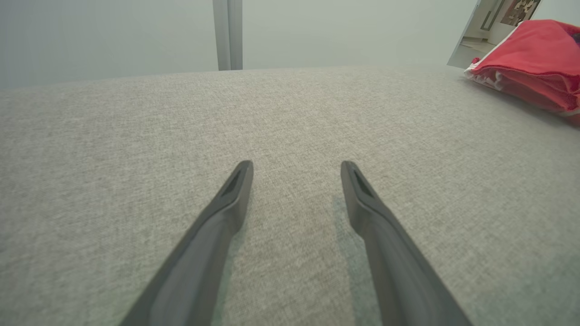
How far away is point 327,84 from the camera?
0.809ft

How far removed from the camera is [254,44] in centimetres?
58.4

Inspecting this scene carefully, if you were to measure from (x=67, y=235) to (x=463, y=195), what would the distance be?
19.7 cm

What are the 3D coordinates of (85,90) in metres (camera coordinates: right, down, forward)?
(-0.179, -0.057, 0.186)

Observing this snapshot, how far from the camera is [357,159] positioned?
142 mm

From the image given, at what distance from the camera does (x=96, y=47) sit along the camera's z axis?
42.8 cm

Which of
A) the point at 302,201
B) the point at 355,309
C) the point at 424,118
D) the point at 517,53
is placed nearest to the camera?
the point at 355,309

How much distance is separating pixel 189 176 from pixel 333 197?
7.6 cm

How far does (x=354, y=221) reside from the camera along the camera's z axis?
8.5 cm

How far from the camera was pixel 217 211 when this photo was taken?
0.247 feet

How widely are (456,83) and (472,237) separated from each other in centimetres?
29.9

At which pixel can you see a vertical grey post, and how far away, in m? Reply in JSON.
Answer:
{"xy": [224, 33], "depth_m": 0.528}

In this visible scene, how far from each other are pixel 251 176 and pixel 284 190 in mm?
22

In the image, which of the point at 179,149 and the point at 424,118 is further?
the point at 424,118

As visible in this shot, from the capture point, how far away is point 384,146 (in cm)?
15.7

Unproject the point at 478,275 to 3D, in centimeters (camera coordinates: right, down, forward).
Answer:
(8.2, 5.3, 9.3)

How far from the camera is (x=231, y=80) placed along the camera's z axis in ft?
0.76

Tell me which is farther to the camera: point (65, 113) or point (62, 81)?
point (62, 81)
